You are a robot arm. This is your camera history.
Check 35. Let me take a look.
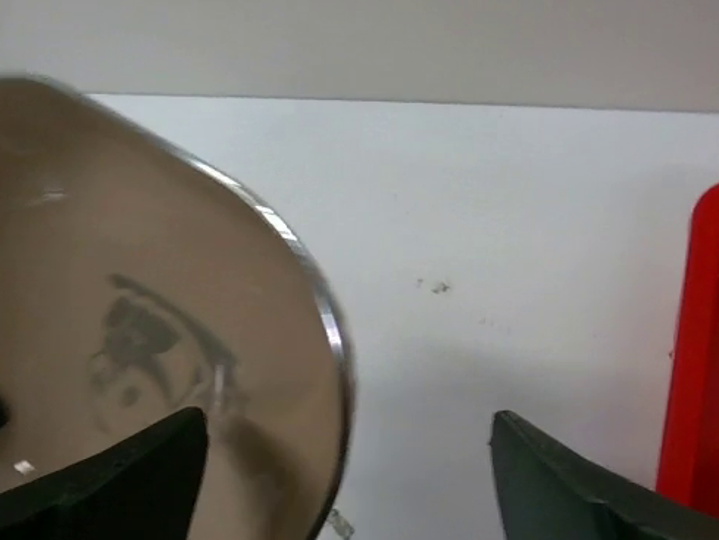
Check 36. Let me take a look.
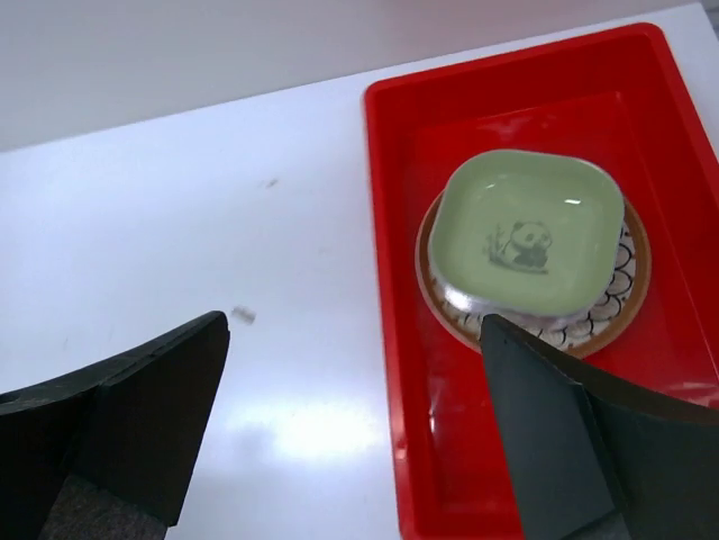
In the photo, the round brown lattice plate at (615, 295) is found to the right of the gripper.
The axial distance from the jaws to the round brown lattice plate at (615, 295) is 149 millimeters.
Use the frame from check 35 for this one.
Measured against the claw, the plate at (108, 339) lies left.
